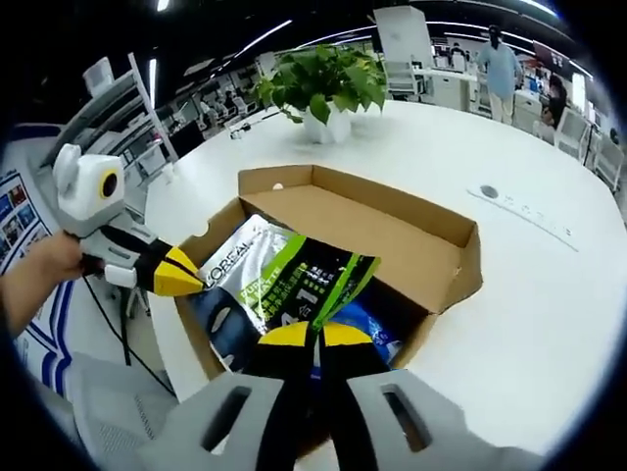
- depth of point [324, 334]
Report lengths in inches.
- Depth: 3.6 inches.
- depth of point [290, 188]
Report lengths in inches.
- Depth: 13.9 inches.
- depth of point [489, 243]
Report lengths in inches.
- Depth: 8.7 inches.
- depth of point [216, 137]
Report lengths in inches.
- Depth: 49.8 inches.
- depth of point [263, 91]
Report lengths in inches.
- Depth: 18.2 inches.
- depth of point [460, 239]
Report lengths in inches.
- Depth: 8.5 inches.
